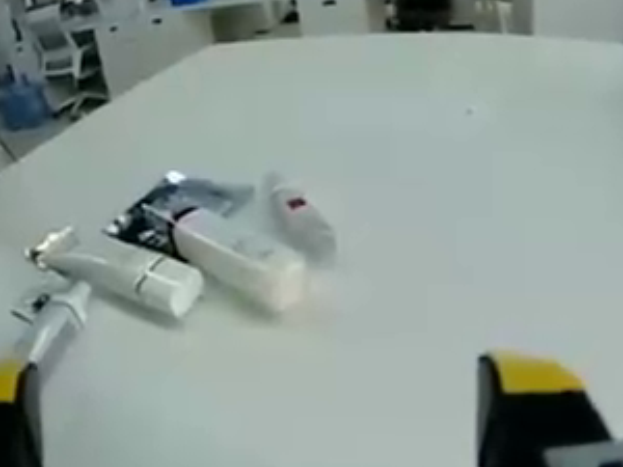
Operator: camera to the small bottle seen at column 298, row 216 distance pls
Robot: 36.7cm
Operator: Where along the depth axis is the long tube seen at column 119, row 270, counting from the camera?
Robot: 32.7cm
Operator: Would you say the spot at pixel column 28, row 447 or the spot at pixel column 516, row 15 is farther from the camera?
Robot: The spot at pixel column 516, row 15
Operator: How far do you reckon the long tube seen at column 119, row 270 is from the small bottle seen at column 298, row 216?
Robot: 15.5cm
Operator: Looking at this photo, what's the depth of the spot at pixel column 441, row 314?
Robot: 29.7cm
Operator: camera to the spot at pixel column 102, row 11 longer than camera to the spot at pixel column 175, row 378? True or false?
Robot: True
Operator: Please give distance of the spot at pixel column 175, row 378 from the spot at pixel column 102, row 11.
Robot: 324.8cm
